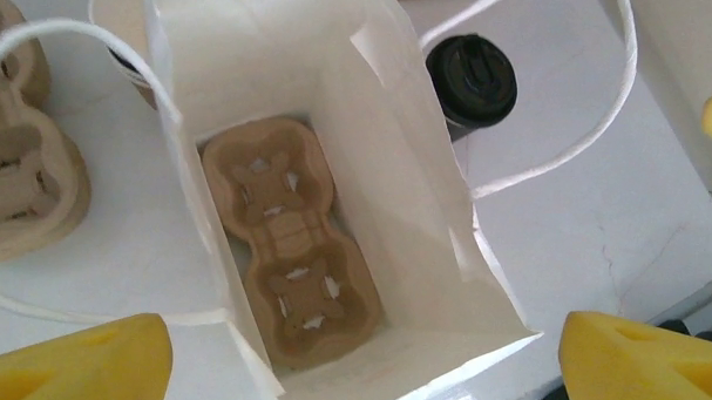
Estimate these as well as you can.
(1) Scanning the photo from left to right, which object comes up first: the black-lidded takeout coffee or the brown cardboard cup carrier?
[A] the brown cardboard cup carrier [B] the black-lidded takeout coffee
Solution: A
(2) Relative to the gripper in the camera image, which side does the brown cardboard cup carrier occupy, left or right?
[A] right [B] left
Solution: B
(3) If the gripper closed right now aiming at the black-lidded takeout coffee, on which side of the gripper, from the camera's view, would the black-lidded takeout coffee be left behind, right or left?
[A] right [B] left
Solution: A
